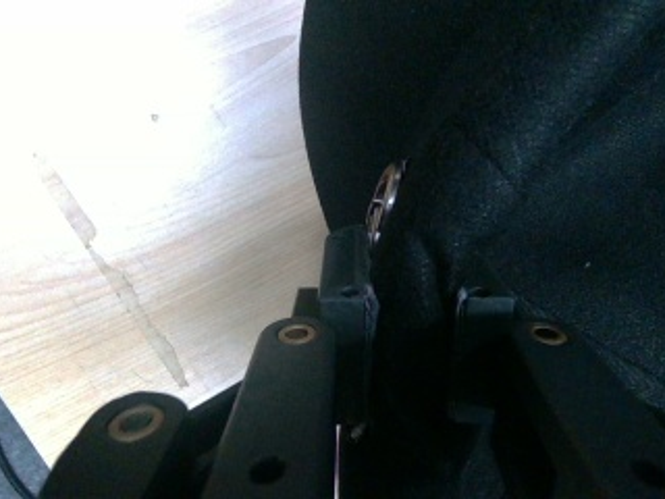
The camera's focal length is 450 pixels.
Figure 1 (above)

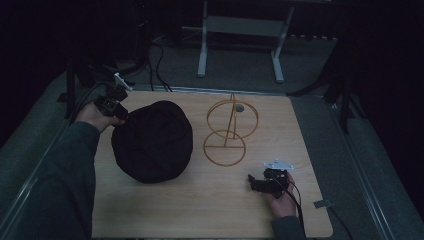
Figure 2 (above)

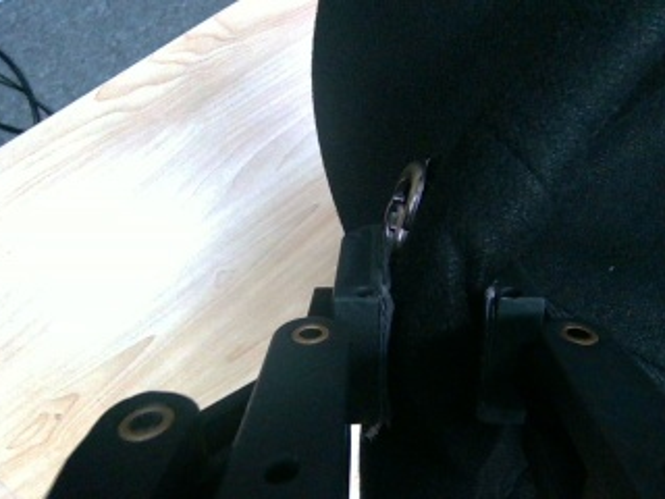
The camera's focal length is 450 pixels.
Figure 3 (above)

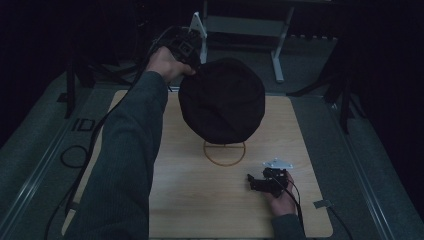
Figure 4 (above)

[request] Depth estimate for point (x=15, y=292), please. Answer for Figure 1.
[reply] About 9.7 in.
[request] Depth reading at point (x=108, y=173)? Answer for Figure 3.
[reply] About 15.6 in.
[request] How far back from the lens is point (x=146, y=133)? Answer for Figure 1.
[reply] About 10.1 in.
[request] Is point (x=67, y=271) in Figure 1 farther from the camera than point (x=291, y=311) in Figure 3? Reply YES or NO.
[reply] NO.
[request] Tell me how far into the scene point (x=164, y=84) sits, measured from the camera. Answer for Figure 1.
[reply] About 10.1 in.
